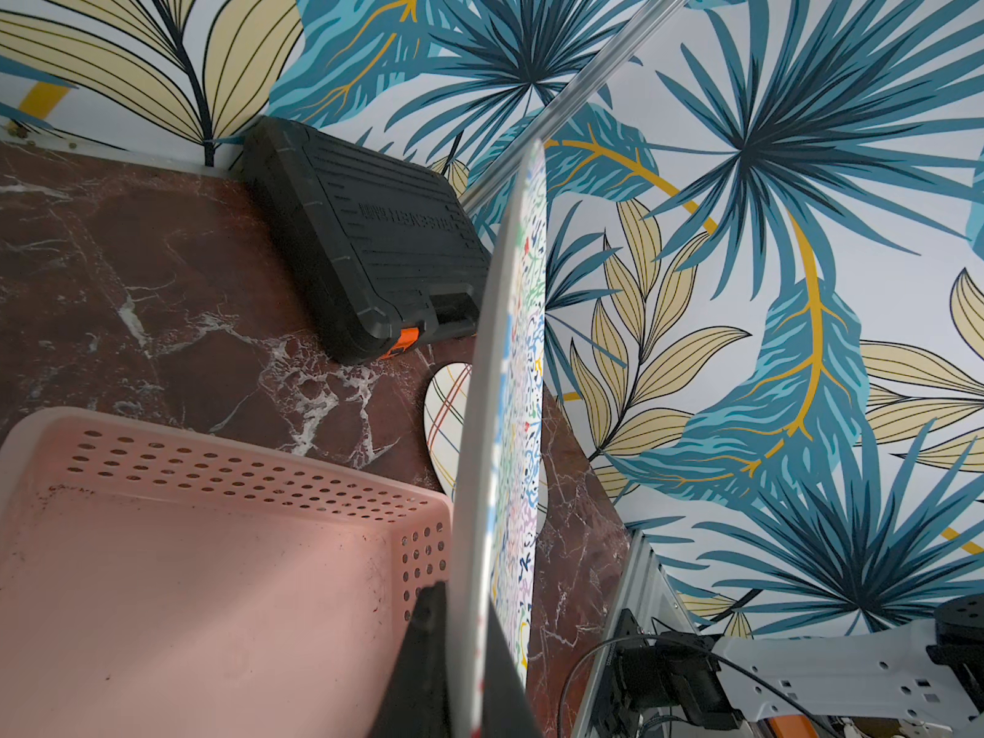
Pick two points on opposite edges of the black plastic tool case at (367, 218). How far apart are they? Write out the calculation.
Real size ≈ 27.5 cm
Endpoints: (328, 135), (426, 342)
Size in the image = √((426 − 328)² + (342 − 135)²) = 229 px
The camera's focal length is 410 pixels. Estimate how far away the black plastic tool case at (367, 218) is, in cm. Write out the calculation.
Depth = focal length × real size ÷ size in the image = 410 × 27.5 ÷ 229 = 49.2 cm
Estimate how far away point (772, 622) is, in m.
0.75
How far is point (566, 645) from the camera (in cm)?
53.1
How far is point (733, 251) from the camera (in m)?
0.67
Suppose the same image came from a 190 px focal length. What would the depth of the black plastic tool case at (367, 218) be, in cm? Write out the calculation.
Depth = focal length × real size ÷ size in the image = 190 × 27.5 ÷ 229 = 22.8 cm
